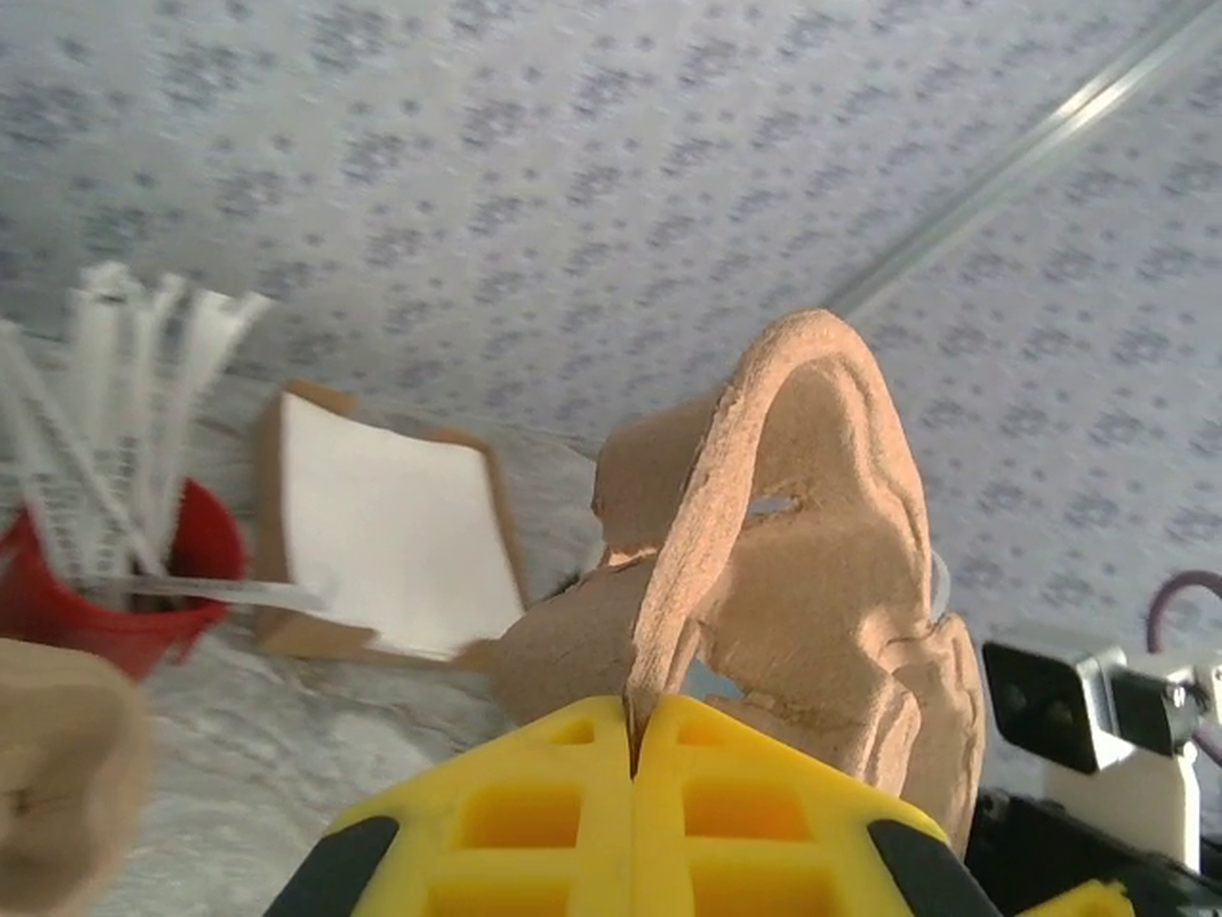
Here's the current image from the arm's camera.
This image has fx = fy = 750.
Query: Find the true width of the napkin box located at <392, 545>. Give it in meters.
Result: 0.222 meters or so.
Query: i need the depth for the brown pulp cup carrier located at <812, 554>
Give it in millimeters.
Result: It's roughly 156 millimeters from the lens.
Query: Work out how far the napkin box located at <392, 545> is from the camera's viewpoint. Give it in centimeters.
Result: It's roughly 58.4 centimeters from the lens.
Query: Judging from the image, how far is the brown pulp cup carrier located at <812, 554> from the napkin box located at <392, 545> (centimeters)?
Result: About 48.3 centimeters, straight-line.
